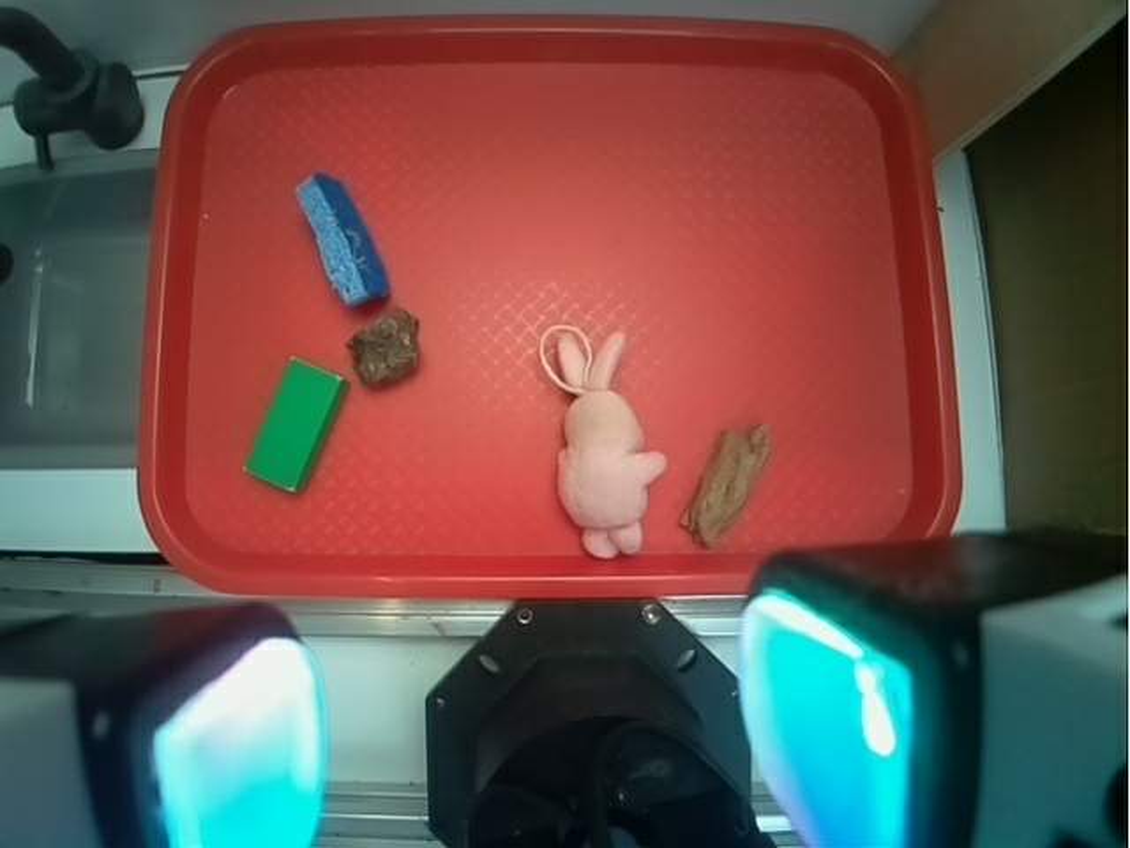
Query: Suppose the pink bunny seen at 601,451 stays put and the blue sponge seen at 345,239 gets nudged toward it. Seen from the camera, does the blue sponge seen at 345,239 slide right or left?
[A] left [B] right
Result: [B] right
Query: Which side of the pink bunny seen at 601,451 is the midpoint between the green block seen at 295,423 and the pink bunny seen at 601,451, right or left?
[A] right [B] left
Result: [B] left
